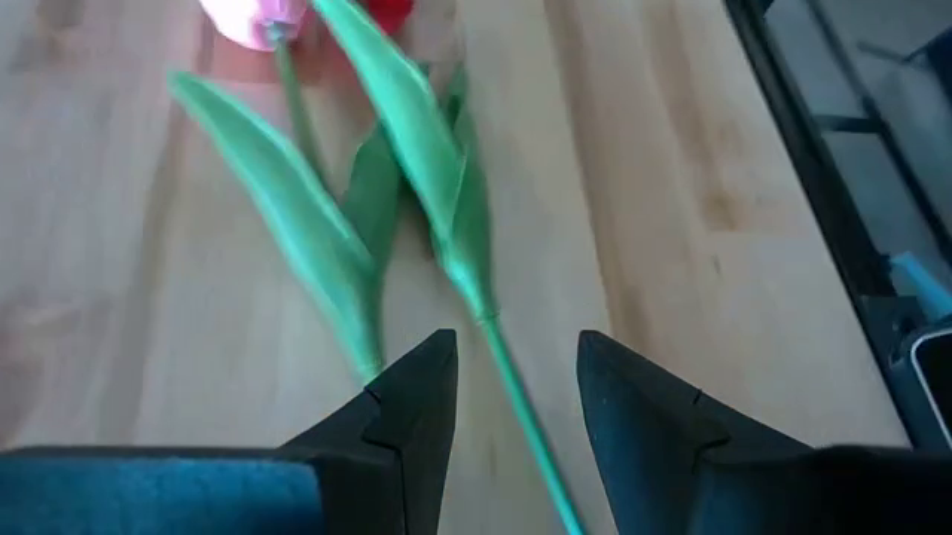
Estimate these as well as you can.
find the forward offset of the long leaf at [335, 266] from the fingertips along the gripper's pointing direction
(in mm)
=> 17 mm
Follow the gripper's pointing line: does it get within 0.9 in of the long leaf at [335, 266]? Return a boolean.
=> false
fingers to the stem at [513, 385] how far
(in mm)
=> 23 mm
